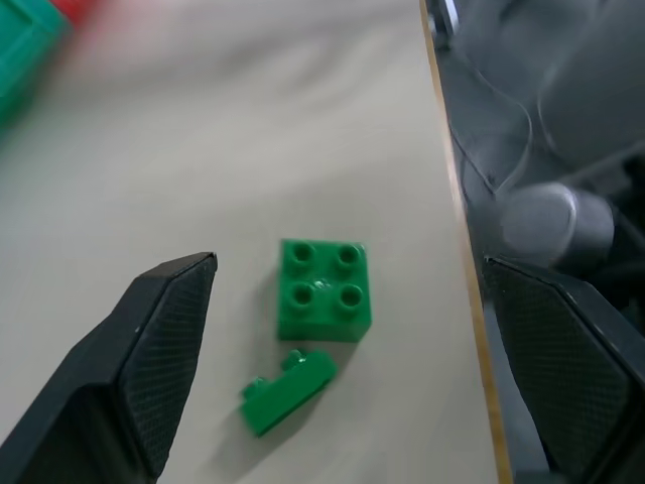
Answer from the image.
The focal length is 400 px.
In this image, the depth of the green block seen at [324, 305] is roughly 13.5 centimetres.
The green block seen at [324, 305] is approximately 3.0 centimetres in width.
